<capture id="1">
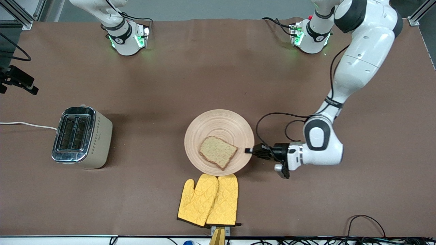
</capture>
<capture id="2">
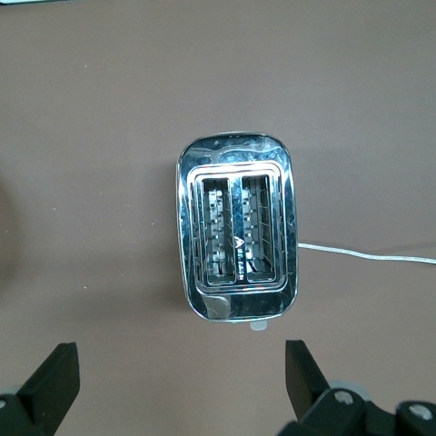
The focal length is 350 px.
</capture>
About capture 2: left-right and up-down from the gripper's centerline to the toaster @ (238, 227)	Right 56 mm and up 15 mm.
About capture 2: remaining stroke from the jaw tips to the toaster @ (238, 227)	297 mm.
